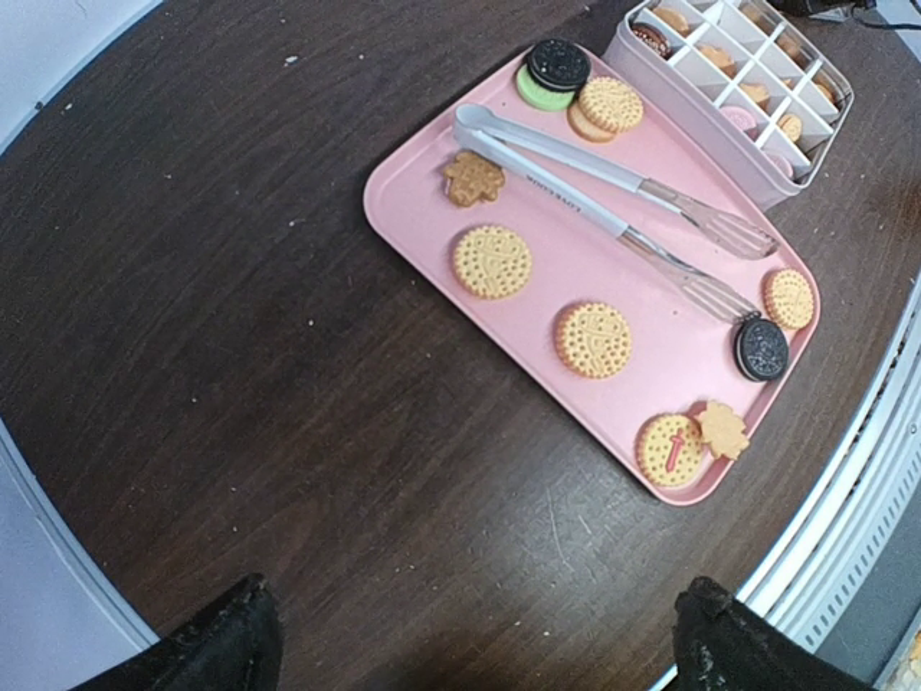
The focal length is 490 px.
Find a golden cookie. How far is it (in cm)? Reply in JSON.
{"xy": [491, 255], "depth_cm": 29.0}
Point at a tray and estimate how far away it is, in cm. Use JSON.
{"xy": [682, 366], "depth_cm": 30.8}
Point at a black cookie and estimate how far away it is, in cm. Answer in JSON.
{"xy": [763, 351], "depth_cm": 30.4}
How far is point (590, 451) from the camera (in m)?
0.299
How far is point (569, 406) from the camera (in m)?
0.286
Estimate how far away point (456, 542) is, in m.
0.284
